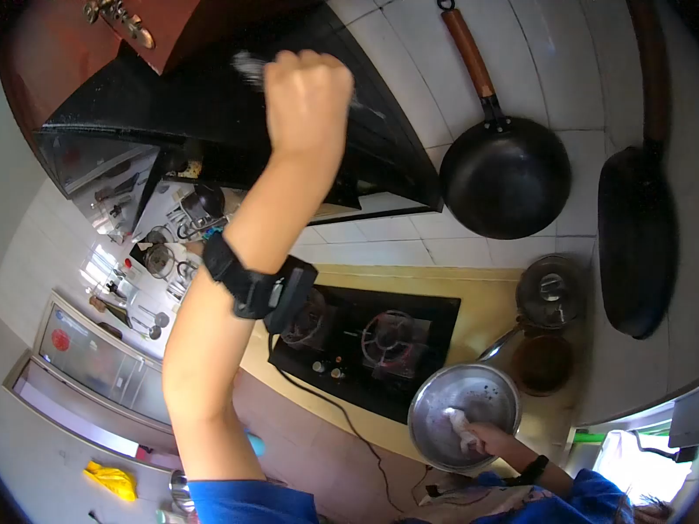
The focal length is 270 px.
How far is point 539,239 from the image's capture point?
0.584m

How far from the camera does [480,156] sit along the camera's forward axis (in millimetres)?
394

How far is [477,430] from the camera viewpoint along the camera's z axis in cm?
46.8

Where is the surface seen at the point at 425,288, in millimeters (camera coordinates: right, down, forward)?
(258, 91, 886)

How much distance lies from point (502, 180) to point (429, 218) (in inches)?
15.29

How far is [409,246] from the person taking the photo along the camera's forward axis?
0.880 metres

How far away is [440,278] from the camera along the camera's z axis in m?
0.856

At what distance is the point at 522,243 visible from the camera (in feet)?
2.093

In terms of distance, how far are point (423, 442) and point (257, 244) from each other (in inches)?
26.61

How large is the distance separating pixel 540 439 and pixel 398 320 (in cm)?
57.4

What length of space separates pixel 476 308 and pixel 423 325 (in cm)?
17.9

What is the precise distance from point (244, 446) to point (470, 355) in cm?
66.9

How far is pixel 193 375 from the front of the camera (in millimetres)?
158

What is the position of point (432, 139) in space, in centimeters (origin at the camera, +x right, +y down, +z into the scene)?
(16.8, -24.9, 48.5)

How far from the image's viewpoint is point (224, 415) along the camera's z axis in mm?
174

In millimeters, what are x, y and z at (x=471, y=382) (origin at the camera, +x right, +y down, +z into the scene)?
(322, 317, 606)

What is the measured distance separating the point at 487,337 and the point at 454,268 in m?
0.248

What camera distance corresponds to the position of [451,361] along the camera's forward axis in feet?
2.261
